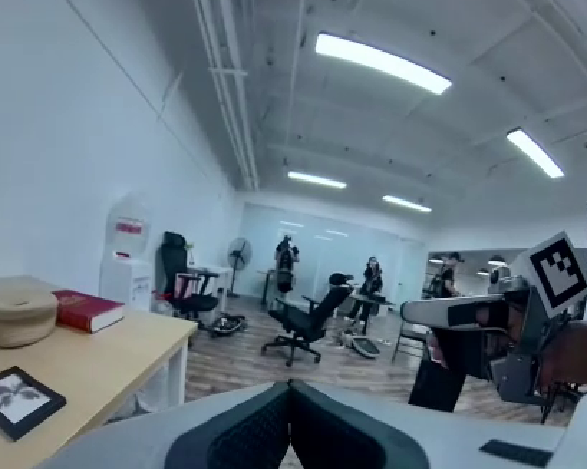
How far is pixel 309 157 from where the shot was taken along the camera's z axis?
5.323 metres

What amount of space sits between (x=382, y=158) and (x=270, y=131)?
2.607m

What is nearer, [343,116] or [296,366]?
[296,366]

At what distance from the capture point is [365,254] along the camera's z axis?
5.262 metres

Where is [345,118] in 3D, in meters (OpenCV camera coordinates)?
(0.953, -2.179, 3.901)

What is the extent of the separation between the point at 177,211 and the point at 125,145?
1.173 metres

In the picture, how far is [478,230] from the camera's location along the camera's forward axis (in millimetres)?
4382

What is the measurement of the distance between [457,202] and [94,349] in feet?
22.722

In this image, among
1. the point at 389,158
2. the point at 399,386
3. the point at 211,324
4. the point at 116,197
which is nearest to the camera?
the point at 116,197

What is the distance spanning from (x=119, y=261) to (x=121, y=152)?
813 mm

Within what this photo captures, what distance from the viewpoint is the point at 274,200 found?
5.504 metres

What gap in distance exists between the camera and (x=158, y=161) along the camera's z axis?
74.31 inches

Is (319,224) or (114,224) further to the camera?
(319,224)

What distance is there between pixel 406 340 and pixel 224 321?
10.303 ft

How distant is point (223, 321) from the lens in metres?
2.501

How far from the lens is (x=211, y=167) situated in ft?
11.330

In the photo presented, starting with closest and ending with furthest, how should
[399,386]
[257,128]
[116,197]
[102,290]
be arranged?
[102,290] < [116,197] < [399,386] < [257,128]

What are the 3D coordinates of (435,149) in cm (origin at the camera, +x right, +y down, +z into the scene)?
(286.5, -181.6, 401.9)

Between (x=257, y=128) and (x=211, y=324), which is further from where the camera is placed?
(x=257, y=128)

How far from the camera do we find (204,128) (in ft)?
9.294

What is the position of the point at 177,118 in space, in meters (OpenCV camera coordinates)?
(-1.187, -1.266, 2.055)

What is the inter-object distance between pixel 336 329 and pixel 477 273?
433.1 cm

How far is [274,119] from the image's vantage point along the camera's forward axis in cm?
428.7
